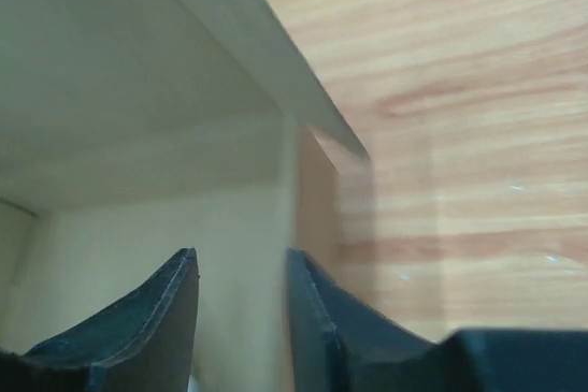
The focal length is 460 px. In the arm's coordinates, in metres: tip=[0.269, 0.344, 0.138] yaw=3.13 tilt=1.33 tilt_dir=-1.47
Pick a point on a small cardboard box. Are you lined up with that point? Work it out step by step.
Small cardboard box: pixel (60, 103)
Where the gripper would land if lowered vertically: (326, 328)
Gap right in the picture ~ -0.087 m
Gap up in the picture ~ 0.091 m
Picture right, in the arm's axes = (cos(yaw), sin(yaw)) = (cos(3.13), sin(3.13)) = (-1.000, 0.012)
Picture up, in the arm's axes = (-sin(yaw), cos(yaw)) = (-0.012, -1.000)
Move = gap right * picture right + gap up * picture up = -0.087 * (-1.000, 0.012) + 0.091 * (-0.012, -1.000) = (0.086, -0.092) m
Goal = tip + move = (0.269, 0.344) + (0.086, -0.092) = (0.355, 0.252) m
Distance to move = sqrt(0.086**2 + (-0.092)**2) = 0.126 m
Lined up (within 0.02 m)? 0.126 >= 0.02, so no
